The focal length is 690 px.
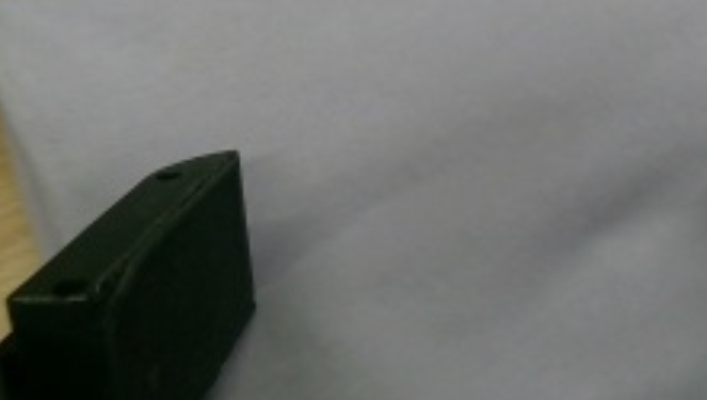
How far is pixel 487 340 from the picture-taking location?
10.6cm

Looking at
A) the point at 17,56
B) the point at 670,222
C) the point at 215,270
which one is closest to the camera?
the point at 215,270

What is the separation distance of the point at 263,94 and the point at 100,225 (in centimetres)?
5.5

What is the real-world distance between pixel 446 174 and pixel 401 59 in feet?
0.085

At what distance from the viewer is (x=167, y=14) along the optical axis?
0.138 m

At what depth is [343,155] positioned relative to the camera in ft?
0.398

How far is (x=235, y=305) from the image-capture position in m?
0.092

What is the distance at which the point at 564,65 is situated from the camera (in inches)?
4.83

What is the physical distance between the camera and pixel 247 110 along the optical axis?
127 millimetres

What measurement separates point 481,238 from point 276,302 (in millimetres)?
35

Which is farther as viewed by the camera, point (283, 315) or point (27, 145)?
point (27, 145)

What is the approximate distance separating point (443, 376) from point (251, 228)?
0.034 m

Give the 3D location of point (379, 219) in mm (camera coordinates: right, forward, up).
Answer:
(5, 116, -3)

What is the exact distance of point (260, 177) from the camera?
11.4cm

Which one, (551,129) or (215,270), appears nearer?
(215,270)

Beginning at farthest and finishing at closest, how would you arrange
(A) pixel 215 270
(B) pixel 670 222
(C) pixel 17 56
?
(C) pixel 17 56, (B) pixel 670 222, (A) pixel 215 270

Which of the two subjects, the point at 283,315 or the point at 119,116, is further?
the point at 119,116

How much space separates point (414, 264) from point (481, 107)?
32 mm

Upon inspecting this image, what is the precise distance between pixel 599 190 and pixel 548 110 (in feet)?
0.056

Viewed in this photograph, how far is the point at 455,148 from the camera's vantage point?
0.391ft

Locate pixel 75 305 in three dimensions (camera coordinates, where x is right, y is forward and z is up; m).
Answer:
(-0.024, 0.066, -0.009)

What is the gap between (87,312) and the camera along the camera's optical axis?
0.217 ft

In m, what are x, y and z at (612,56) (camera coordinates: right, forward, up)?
(0.048, 0.122, 0.027)
